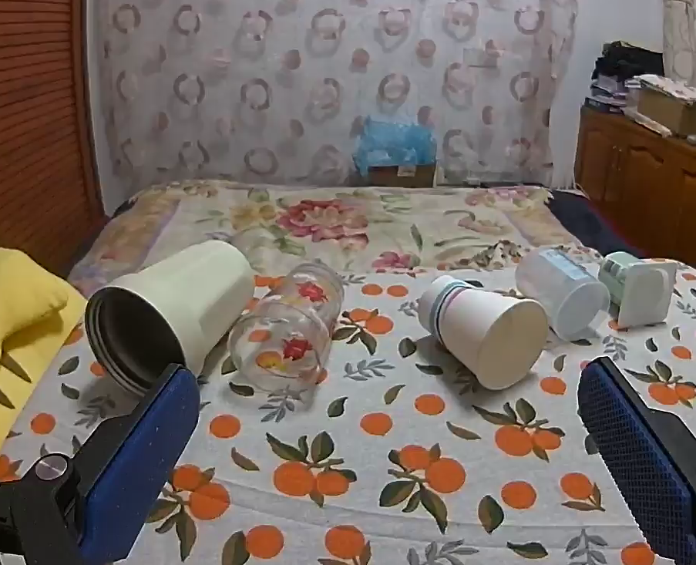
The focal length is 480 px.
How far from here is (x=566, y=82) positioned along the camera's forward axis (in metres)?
2.08

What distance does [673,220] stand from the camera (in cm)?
151.5

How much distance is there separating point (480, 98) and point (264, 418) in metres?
2.13

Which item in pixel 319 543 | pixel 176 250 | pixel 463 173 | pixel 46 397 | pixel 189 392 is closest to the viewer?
pixel 189 392

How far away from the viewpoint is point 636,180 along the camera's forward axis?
5.746ft

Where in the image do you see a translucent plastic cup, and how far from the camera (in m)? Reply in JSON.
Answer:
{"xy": [559, 289], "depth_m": 0.368}

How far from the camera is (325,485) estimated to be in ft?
0.86

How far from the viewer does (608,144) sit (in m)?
1.95

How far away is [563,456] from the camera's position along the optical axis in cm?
27.0

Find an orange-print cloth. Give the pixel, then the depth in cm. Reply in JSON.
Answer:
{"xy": [391, 516], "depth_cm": 24.2}

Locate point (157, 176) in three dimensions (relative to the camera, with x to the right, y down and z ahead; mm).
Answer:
(-959, -503, 2194)

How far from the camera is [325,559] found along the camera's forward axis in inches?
8.62

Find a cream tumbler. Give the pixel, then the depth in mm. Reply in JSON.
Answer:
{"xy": [176, 314], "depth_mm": 293}

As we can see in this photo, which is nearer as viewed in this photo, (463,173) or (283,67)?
(283,67)

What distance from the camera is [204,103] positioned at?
2.05 metres

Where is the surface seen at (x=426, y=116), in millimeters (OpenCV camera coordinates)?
(370, -791, 2141)

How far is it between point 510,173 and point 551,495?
2.21 m

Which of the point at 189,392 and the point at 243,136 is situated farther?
the point at 243,136

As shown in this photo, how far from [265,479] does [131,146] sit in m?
2.25

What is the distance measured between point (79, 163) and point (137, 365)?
42.79 inches
